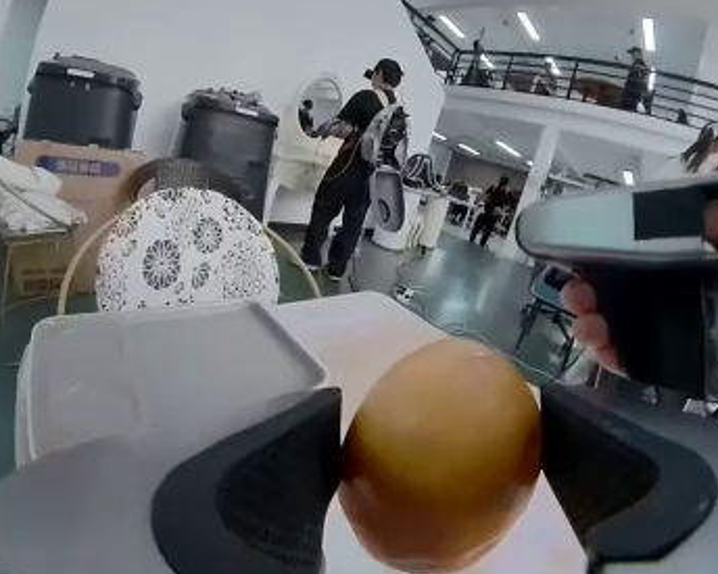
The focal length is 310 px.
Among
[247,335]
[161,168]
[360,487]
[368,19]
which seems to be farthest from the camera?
[368,19]

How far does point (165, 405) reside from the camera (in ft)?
1.031

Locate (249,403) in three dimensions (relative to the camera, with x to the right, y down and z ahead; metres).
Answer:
(-0.122, 0.129, 0.349)

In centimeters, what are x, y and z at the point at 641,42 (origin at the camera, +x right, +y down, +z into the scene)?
(474.8, -423.6, 304.9)

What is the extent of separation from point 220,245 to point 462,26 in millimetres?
7517

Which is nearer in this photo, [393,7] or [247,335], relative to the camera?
[247,335]

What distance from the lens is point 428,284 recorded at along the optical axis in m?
2.921

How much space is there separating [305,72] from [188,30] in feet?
3.310

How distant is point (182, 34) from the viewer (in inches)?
66.99

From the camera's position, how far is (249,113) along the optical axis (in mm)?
1647

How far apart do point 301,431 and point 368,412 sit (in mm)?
20

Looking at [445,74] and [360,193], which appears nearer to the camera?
[360,193]

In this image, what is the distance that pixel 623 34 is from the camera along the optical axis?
3.193 meters

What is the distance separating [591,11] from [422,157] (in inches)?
182.05

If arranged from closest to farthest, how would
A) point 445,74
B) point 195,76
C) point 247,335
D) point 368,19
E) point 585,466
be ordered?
point 585,466 → point 247,335 → point 195,76 → point 368,19 → point 445,74

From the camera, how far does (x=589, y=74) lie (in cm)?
366.2

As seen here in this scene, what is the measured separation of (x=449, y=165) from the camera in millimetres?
6364

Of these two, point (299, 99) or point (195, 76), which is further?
point (299, 99)

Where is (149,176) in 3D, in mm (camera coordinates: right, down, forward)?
(-1041, -495, 1408)

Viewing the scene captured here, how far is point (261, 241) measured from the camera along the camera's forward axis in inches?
30.49

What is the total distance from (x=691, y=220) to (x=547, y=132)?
5.476 m

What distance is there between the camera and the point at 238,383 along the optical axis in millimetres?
372

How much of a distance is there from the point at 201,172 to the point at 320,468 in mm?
1814
